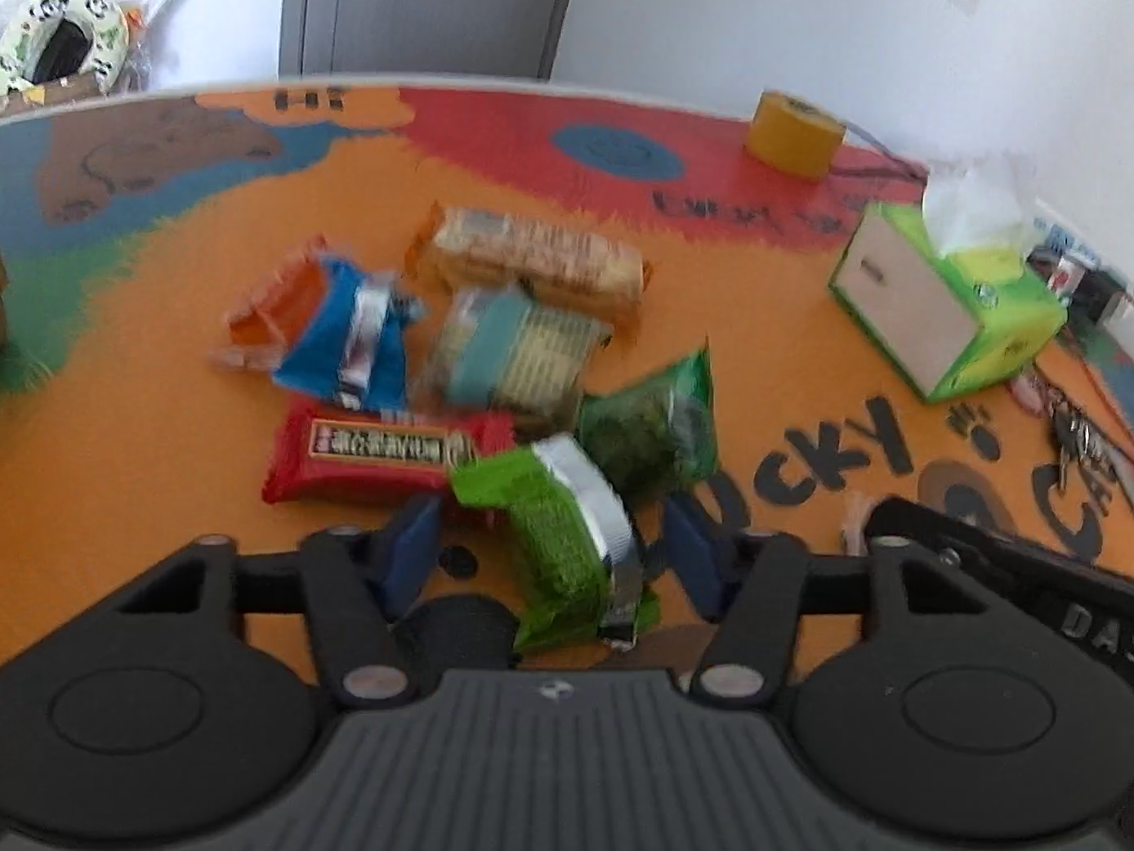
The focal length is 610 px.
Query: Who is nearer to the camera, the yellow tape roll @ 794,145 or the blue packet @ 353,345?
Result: The blue packet.
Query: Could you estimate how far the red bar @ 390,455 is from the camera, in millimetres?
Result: 159 millimetres.
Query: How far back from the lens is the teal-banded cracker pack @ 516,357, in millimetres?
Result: 193 millimetres.
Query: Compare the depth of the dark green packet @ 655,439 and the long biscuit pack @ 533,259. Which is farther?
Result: The long biscuit pack.
